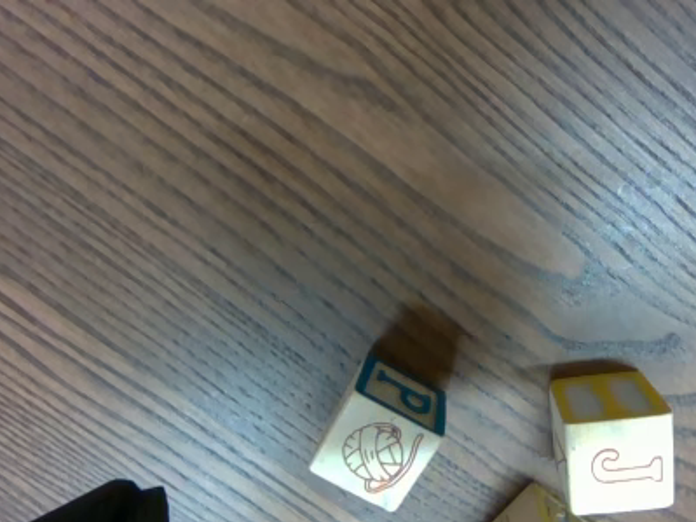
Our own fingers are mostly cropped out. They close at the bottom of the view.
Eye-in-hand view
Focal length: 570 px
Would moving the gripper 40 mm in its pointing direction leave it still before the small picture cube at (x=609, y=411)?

Yep

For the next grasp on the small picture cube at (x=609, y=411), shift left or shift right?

Right

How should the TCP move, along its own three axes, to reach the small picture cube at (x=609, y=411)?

54 mm right, 23 mm down, 62 mm forward

